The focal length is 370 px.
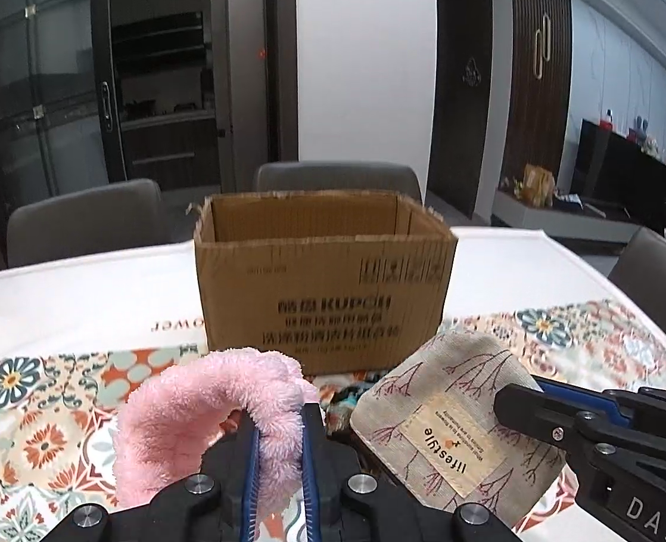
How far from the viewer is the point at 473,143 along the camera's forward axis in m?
2.896

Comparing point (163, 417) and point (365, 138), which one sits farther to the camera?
point (365, 138)

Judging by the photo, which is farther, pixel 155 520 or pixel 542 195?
pixel 542 195

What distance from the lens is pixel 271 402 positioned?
0.332ft

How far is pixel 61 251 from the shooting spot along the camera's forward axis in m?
0.592

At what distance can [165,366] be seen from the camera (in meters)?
0.360

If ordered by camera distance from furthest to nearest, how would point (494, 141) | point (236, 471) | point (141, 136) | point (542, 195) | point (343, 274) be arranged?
point (141, 136), point (494, 141), point (542, 195), point (343, 274), point (236, 471)

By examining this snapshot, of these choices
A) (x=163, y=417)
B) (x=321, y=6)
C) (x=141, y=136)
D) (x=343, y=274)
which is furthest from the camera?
(x=141, y=136)

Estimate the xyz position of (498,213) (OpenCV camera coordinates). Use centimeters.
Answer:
(128.5, -47.2, 261.0)

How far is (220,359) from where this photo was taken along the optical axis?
0.116 m

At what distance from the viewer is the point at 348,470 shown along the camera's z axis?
81 mm

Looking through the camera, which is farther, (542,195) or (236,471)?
(542,195)

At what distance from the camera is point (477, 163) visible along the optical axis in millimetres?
2869

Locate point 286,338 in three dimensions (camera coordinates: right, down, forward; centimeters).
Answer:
(-4.3, 6.2, 33.1)

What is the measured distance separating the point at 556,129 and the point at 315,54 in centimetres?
225.4

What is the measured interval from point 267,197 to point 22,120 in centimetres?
152.7

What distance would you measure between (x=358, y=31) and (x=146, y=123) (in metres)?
2.352

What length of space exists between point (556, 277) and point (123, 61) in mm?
3671

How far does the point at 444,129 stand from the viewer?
331.2 cm

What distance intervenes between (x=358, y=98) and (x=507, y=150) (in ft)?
5.449

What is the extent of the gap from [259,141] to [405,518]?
5.411 feet

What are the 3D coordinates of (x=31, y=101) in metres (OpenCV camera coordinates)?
(-1.223, -0.798, 1.047)

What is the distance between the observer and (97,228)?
61.5 centimetres
